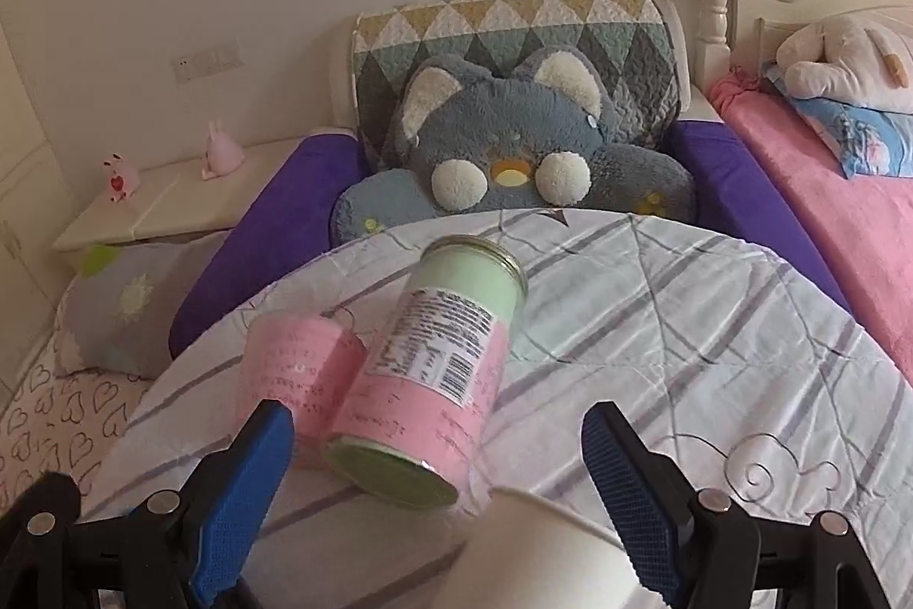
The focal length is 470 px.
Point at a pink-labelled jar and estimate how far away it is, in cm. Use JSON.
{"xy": [412, 416], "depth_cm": 18.3}
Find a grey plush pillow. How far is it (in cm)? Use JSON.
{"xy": [118, 307], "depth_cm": 89.9}
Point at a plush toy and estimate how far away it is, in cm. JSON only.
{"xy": [475, 140], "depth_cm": 77.8}
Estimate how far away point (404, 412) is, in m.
0.18
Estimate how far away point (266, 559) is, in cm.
19.8
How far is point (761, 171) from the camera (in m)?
0.61
